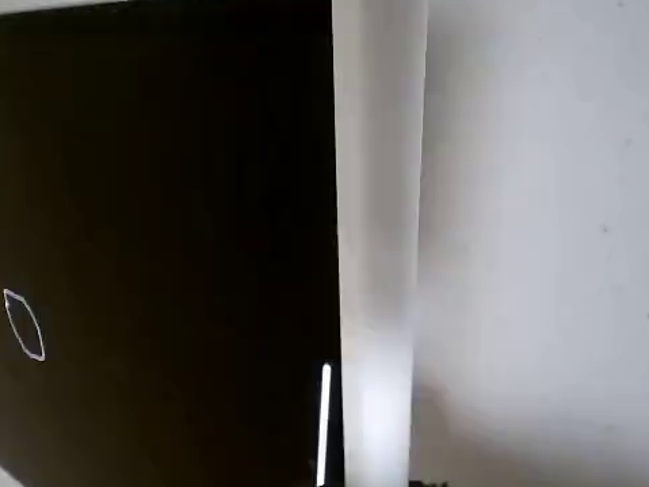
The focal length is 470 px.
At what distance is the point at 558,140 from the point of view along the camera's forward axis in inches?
3.96

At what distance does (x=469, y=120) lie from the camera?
0.356 feet

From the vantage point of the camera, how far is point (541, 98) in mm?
101

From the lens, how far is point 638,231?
9.7cm

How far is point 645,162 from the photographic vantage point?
9.4 centimetres

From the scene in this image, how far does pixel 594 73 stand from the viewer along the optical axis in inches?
3.77

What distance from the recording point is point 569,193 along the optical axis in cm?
10.1

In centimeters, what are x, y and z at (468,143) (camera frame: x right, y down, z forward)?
(3.1, -2.2, 10.9)

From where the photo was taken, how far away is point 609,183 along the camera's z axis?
98 millimetres

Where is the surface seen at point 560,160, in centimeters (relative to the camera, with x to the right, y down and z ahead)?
(4.7, -1.6, 10.1)

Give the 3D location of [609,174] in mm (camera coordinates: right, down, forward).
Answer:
(55, -13, 97)

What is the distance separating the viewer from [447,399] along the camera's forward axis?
0.410 ft

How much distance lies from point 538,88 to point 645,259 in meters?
0.040

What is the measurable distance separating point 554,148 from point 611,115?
1.1cm

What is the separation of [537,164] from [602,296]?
0.100 ft

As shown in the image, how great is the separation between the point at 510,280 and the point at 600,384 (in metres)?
0.030
